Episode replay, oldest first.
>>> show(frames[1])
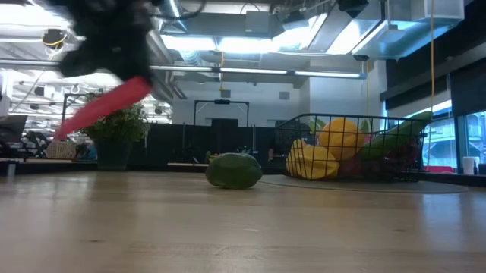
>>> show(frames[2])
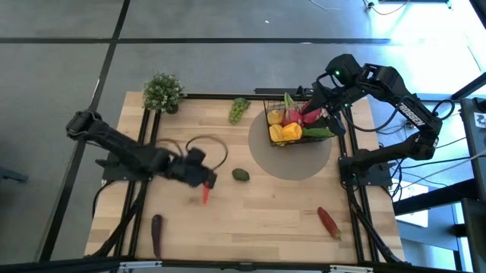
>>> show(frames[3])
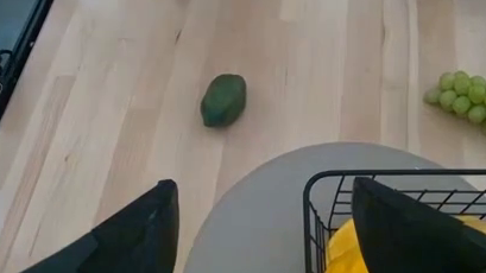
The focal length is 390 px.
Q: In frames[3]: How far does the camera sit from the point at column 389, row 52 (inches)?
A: ~20.5 inches
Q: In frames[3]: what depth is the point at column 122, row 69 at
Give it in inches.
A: ~21.6 inches
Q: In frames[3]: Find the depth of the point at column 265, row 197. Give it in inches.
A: ~17.6 inches
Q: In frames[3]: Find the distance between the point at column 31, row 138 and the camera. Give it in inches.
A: ~20.3 inches
